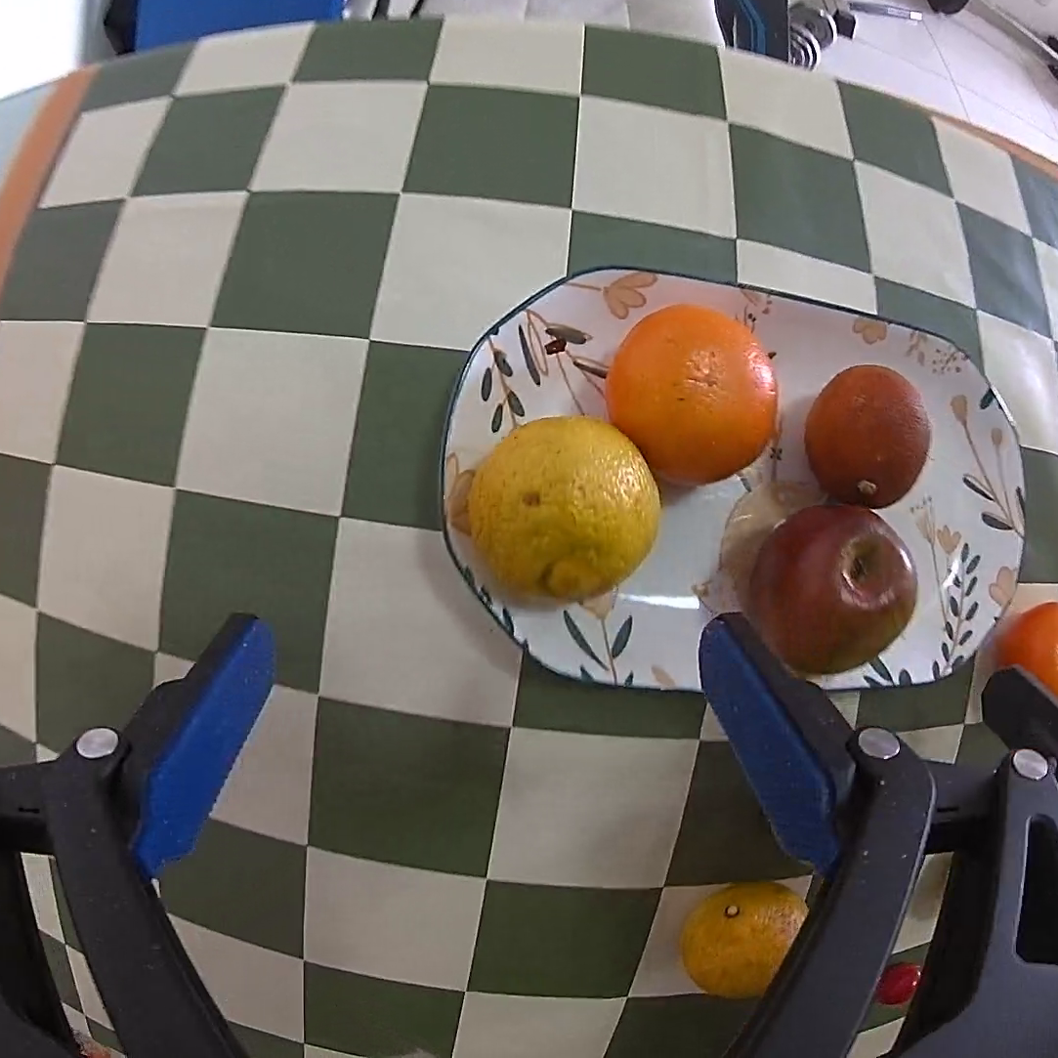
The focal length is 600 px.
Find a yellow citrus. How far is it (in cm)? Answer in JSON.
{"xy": [562, 509], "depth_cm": 16.7}
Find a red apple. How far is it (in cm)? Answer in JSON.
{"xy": [834, 585], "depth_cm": 16.8}
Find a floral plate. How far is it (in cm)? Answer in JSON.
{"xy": [956, 424], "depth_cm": 22.0}
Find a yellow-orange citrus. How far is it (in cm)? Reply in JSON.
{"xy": [741, 937], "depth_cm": 15.8}
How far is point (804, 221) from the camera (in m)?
0.25
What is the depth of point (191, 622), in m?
0.23
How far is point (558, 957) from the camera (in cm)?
20.0
